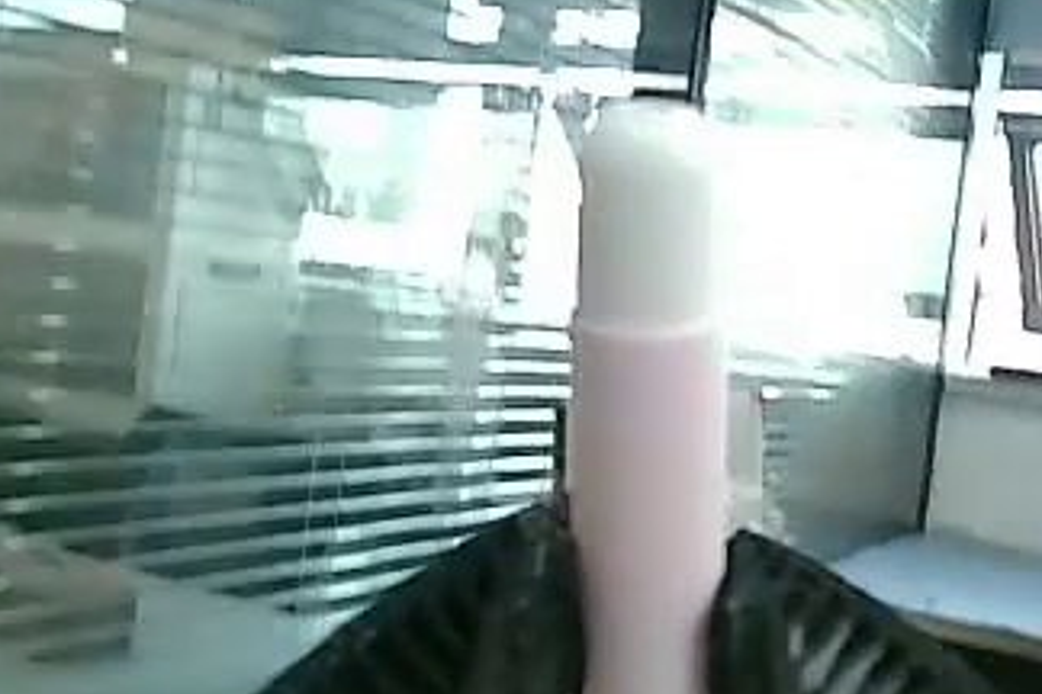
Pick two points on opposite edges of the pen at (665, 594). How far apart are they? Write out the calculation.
True span ≈ 1.2 cm
Opposite edges: (580, 594), (715, 594)
Span in pixels = 715 - 580 = 135 px
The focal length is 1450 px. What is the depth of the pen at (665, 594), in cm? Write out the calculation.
Depth = focal length · true span / span in pixels = 1450 · 1.2 / 135 = 12.9 cm
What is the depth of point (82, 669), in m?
0.910
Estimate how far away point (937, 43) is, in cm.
191.6
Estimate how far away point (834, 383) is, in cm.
175.4
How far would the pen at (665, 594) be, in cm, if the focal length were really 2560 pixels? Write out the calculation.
Depth = focal length · true span / span in pixels = 2560 · 1.2 / 135 = 22.8 cm
